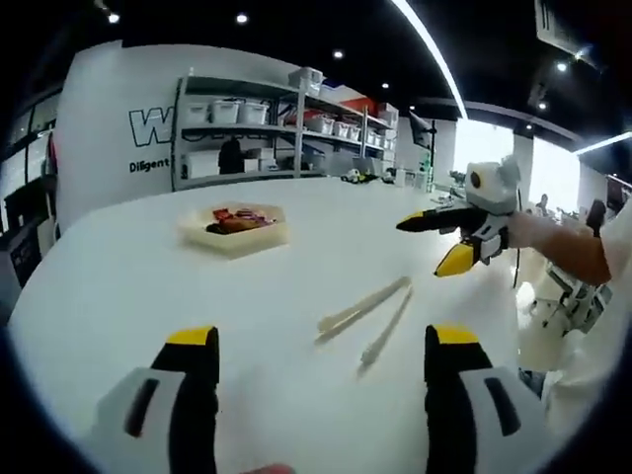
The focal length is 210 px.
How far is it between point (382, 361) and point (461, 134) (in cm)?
607.8

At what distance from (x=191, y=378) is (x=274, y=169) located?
2.669 m

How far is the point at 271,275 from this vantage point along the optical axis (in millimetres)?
256

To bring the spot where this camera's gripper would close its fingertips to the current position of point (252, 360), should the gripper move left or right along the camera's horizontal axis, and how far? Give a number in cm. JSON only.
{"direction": "left", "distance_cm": 5.0}

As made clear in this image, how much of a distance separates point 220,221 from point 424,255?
36.9 centimetres

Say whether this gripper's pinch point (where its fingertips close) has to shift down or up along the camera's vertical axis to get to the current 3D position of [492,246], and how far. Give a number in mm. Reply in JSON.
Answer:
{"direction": "up", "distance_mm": 41}

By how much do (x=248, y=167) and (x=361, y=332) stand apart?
99.14 inches

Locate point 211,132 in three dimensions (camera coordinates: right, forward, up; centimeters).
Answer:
(-129.3, 202.7, 125.1)

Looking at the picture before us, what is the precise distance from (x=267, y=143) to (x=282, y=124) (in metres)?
0.381

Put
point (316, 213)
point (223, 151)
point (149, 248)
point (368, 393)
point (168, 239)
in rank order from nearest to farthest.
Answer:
1. point (368, 393)
2. point (149, 248)
3. point (168, 239)
4. point (316, 213)
5. point (223, 151)

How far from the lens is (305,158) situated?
9.244 ft

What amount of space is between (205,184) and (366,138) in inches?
114.60

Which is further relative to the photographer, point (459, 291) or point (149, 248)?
point (149, 248)

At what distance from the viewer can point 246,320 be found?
0.582ft

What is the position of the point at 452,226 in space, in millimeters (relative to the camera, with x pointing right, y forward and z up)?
(192, 258, 16)

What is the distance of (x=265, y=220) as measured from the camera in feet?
1.330

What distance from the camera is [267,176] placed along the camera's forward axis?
2.528m

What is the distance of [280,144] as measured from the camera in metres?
2.816

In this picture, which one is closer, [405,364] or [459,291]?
[405,364]

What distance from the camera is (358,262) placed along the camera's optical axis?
0.303 meters

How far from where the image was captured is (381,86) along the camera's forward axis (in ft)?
11.599

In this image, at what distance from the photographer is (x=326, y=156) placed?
278.1 cm

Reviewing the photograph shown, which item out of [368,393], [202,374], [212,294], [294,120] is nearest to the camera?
[202,374]

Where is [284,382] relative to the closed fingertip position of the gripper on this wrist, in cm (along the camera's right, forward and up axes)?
(-2.2, -0.3, -5.3)

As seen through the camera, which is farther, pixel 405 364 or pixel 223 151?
pixel 223 151

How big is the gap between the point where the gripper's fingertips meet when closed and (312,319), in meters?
0.070

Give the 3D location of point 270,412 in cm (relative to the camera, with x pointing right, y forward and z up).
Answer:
(-3.2, 9.7, -11.3)
